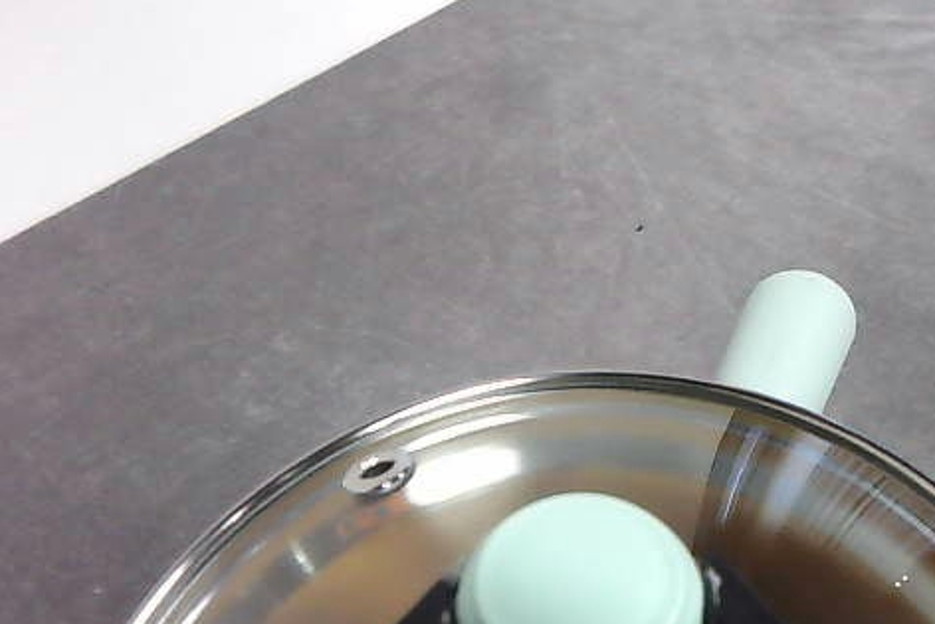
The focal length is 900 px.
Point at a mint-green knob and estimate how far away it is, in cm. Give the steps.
Position in the image: (579, 593)
Endpoints: (458, 617), (700, 617)
Size in the image = 700 - 458 = 242 px
Physical size ≈ 2.7 cm
Distance from the camera = focal length * physical size / size in the image = 900 * 2.7 / 242 = 10.0 cm
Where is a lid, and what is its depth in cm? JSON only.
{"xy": [892, 583], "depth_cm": 17.1}
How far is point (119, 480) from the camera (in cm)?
36.9
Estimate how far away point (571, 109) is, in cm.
57.9
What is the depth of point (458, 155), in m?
0.55
